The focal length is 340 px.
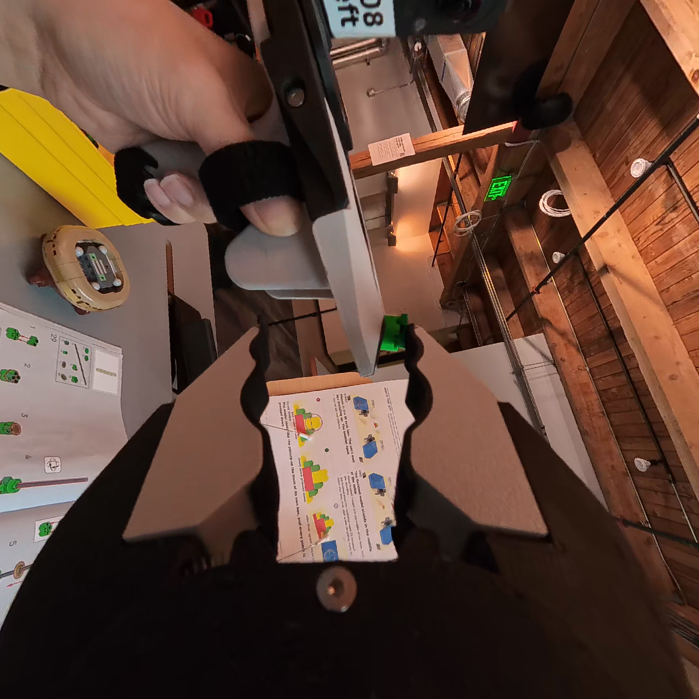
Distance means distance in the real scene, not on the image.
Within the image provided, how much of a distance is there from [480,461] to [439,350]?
0.045 meters

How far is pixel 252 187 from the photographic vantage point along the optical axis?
0.392 feet

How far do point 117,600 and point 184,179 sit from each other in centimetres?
15.4

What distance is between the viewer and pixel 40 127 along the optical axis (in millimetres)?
336

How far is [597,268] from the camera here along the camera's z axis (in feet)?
10.013

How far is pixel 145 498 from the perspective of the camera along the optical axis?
0.066m

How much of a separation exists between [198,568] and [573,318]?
4.818m

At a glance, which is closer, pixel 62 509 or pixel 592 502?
pixel 592 502

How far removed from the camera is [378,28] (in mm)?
158

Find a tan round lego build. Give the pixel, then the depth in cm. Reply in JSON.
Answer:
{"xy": [86, 267], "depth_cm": 37.6}

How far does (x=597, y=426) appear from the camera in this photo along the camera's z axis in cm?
379.7

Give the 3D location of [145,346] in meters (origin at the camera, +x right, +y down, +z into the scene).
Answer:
(-0.324, -0.005, 0.525)

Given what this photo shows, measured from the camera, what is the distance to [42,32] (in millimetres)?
117

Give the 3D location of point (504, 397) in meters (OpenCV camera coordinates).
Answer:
(2.065, 0.644, 4.564)

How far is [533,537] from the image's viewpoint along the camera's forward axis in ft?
0.201

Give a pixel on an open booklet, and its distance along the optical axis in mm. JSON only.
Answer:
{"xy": [40, 409], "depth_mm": 334}

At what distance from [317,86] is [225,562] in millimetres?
133

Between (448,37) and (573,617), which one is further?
(448,37)

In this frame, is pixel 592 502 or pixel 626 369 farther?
pixel 626 369
